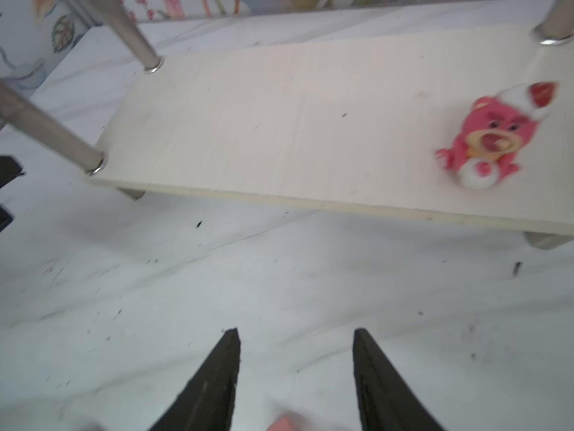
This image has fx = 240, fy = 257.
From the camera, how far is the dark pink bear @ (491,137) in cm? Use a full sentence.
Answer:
Along the camera's viewing axis, the dark pink bear @ (491,137) is 14.0 centimeters out.
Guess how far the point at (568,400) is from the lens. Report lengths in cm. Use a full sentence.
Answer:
In camera coordinates, the point at (568,400) has a depth of 17.0 centimeters.
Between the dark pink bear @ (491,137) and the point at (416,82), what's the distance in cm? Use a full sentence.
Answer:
A straight line from the dark pink bear @ (491,137) to the point at (416,82) would be 11.0 centimeters long.
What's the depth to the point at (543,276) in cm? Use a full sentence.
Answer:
As far as I can tell, the point at (543,276) is 19.7 centimeters from the camera.
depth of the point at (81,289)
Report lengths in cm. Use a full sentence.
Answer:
Seen from the camera, the point at (81,289) lies at a depth of 30.8 centimeters.
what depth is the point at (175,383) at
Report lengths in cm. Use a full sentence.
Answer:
The point at (175,383) sits 24.0 centimeters from the camera.
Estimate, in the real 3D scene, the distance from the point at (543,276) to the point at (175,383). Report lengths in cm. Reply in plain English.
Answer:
Straight-line distance, the point at (543,276) to the point at (175,383): 33.8 centimeters.
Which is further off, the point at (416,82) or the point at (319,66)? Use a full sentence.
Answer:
When the point at (416,82) and the point at (319,66) are compared by camera distance, the farther is the point at (319,66).
